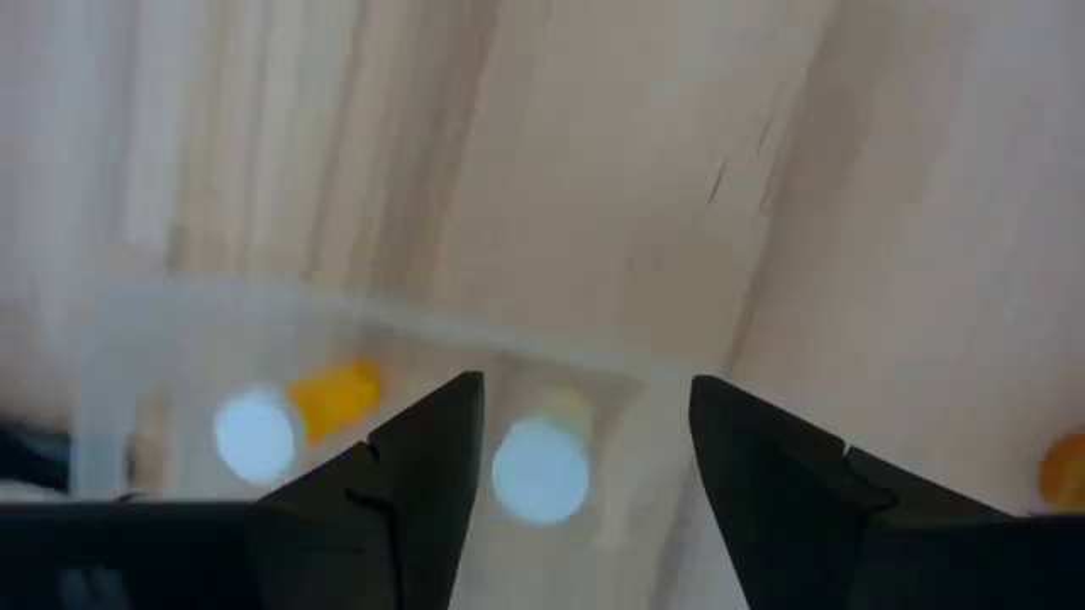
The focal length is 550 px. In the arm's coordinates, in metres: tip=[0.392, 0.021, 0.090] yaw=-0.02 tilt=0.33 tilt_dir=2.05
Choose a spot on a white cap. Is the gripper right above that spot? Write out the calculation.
White cap: at (539, 460)
Where the gripper would land: (617, 347)
Error right in the picture: about -0.017 m
Error up in the picture: about -0.021 m
Picture right, in the arm's axes = (cos(yaw), sin(yaw)) = (cos(-0.02), sin(-0.02)) = (1.000, -0.020)
Picture up, in the arm's axes = (-sin(yaw), cos(yaw)) = (0.020, 1.000)
Move = error right * picture right + error up * picture up = -0.017 * (1.000, -0.020) + (-0.021) * (0.020, 1.000) = (-0.017, -0.021) m
Target = tip + move = (0.392, 0.021) + (-0.017, -0.021) = (0.375, 0.000) m
Distance to move = sqrt((-0.017)^2 + (-0.021)^2) = 0.027 m
Lined up (within 0.02 m)? 0.027 >= 0.02, so no
